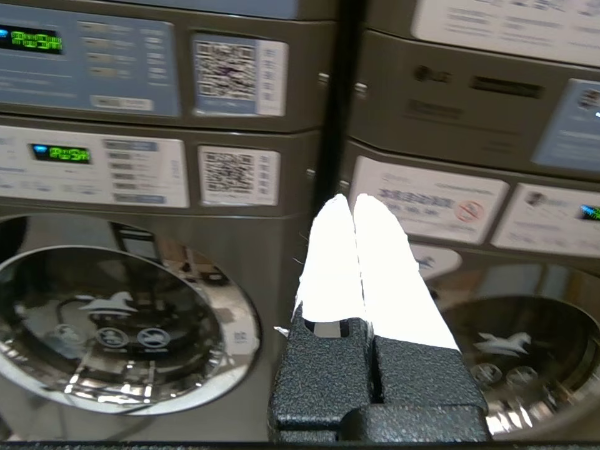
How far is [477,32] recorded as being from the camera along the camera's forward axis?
0.399m

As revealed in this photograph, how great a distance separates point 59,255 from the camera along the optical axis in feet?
2.091

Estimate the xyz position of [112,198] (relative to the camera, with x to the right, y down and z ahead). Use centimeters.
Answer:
(-25.1, -3.6, 55.4)

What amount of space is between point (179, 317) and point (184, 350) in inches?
4.02

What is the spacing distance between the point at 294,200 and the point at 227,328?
0.997ft

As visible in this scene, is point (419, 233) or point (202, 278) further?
point (202, 278)

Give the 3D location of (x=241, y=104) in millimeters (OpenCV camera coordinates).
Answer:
(-69, -142, 481)

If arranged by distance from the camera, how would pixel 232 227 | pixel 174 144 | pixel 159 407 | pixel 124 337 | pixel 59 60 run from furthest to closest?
1. pixel 159 407
2. pixel 124 337
3. pixel 232 227
4. pixel 174 144
5. pixel 59 60

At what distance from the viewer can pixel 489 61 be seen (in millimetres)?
413

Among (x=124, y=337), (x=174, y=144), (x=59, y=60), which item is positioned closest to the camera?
(x=59, y=60)

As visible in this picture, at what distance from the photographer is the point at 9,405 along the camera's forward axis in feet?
3.004

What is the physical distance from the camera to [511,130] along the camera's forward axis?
1.496 ft

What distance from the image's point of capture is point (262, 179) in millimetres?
550

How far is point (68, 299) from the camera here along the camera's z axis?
2.313 feet

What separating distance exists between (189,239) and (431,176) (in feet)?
1.162

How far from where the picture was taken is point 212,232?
601 mm

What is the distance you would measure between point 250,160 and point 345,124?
131 mm

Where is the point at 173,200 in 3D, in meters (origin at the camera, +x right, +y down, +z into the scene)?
(-0.172, -0.034, 0.559)

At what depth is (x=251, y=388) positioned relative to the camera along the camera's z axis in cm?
87.9

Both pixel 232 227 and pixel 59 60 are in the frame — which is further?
pixel 232 227

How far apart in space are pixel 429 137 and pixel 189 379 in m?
0.686

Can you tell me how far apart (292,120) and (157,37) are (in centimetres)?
17.1
